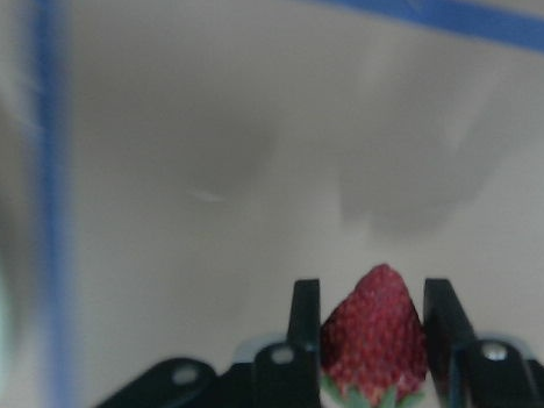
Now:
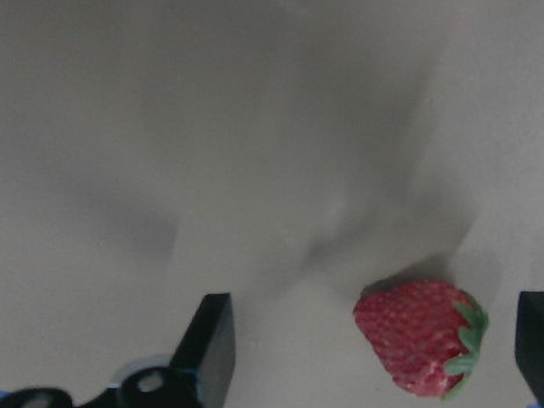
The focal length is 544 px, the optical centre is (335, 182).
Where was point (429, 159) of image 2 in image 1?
hidden
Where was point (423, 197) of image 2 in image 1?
hidden
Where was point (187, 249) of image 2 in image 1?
hidden
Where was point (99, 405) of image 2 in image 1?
on the gripper
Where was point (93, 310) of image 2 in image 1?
out of view
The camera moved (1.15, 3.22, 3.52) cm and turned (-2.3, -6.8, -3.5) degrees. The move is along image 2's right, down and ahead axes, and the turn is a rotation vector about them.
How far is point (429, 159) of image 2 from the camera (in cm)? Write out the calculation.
Match in image 1: hidden, so can't triangulate
Estimated depth ≈ 13.9 cm
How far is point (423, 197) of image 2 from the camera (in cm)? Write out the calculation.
Match in image 1: hidden, so can't triangulate
Estimated depth ≈ 14.5 cm
